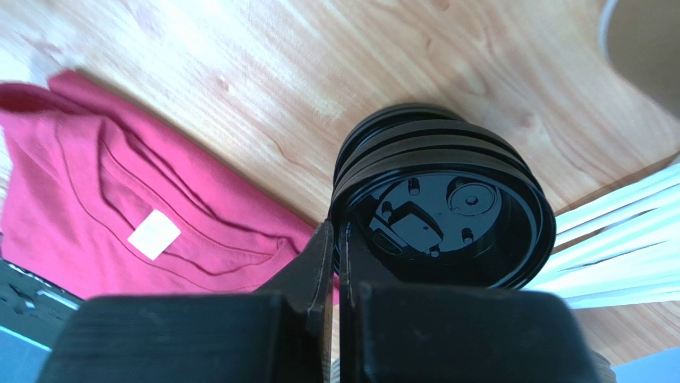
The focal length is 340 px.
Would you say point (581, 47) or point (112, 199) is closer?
point (581, 47)

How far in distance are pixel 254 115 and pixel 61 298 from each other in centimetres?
31.4

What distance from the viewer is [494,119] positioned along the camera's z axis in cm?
20.2

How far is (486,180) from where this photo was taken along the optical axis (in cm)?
11.9

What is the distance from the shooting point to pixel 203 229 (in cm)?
24.9

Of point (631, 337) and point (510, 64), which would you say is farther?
point (631, 337)

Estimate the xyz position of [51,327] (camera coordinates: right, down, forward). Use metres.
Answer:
(-0.318, 0.154, 0.380)

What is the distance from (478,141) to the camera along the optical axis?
0.431 ft

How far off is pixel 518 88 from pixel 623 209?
11.0cm

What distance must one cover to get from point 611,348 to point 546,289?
0.12 metres

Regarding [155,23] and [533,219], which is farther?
[155,23]

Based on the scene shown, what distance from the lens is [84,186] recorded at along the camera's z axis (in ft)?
0.77

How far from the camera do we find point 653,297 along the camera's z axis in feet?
0.81

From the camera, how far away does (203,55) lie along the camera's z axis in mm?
201

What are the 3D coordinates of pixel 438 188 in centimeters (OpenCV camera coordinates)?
(4.0, -0.1, 13.5)

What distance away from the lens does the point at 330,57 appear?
194 millimetres

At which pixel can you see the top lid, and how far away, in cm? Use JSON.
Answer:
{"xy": [447, 214], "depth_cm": 14.2}

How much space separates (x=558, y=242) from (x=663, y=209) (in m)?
0.06
